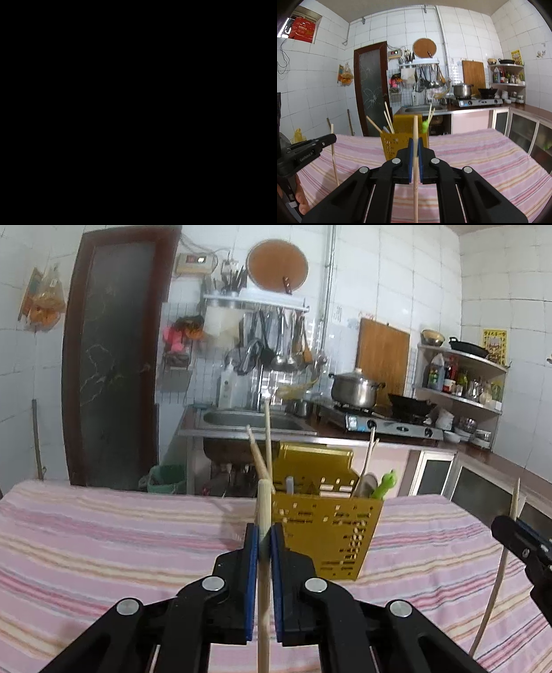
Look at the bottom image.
(1) distance from camera to the yellow perforated utensil holder located at 326,537?
Solution: 0.32 m
(2) How far do you reckon the striped tablecloth located at 64,559 is from the yellow perforated utensil holder located at 326,537?
Solution: 0.35 m
(3) How big is the depth gap between the spot at pixel 425,340 and the spot at pixel 176,304?
Solution: 0.43 m
